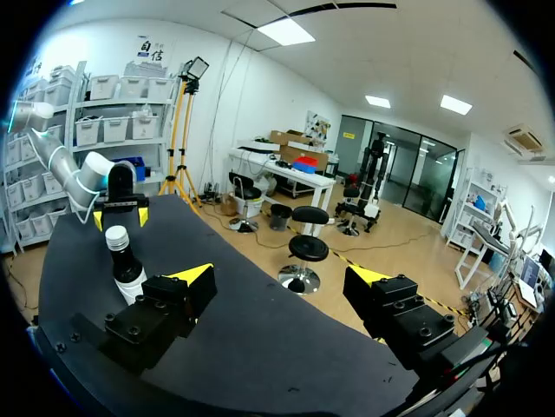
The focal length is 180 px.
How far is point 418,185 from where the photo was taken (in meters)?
3.95

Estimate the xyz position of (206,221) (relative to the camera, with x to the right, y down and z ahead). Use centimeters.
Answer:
(-93.3, 17.0, 211.8)

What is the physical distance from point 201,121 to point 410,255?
348.9 cm

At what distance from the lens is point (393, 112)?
3.58 metres

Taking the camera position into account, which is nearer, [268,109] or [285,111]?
[268,109]

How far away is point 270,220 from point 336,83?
10.432 feet

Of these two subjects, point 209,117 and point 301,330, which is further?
point 209,117

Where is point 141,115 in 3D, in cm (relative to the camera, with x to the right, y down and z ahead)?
(-126.4, -83.4, 111.7)

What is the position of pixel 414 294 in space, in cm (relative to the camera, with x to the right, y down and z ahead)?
(6.9, 4.5, 6.9)

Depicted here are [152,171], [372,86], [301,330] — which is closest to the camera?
[301,330]

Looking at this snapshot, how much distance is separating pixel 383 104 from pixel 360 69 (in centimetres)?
159.9

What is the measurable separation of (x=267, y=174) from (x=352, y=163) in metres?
3.07

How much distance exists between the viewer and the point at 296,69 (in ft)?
9.07

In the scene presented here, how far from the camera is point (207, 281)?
0.10 m

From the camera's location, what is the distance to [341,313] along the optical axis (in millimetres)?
1185

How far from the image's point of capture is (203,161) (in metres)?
2.42

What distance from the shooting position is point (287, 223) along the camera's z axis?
2.22 m

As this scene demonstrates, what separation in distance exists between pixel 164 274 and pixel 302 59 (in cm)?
337.2

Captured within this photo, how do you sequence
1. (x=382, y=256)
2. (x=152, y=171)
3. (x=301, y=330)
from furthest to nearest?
(x=382, y=256) > (x=152, y=171) > (x=301, y=330)

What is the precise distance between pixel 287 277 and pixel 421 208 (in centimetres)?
462.4

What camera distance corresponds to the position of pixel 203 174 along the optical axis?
2508mm

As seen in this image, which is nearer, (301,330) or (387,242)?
(301,330)

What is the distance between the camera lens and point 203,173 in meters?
2.50
